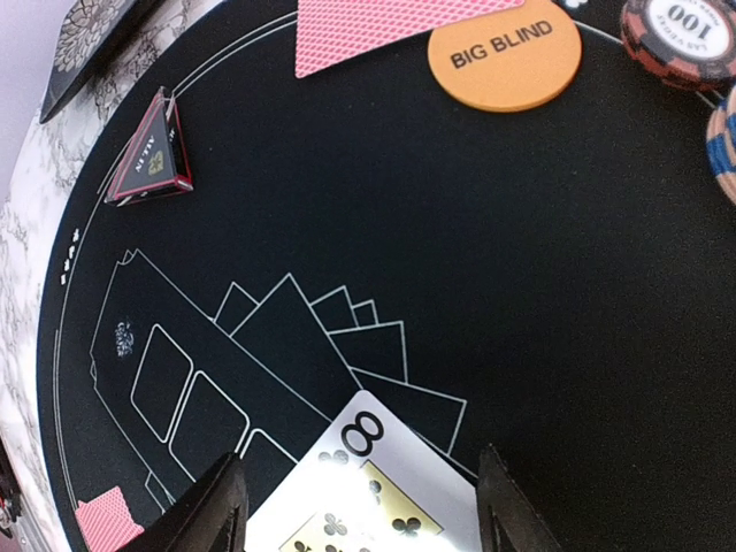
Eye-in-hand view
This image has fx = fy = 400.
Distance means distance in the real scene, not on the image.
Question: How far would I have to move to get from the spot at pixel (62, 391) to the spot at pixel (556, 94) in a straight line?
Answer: About 306 mm

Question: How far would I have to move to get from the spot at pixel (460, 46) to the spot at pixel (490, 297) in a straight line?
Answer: About 79 mm

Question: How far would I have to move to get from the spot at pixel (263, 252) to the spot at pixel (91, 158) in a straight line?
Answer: About 186 mm

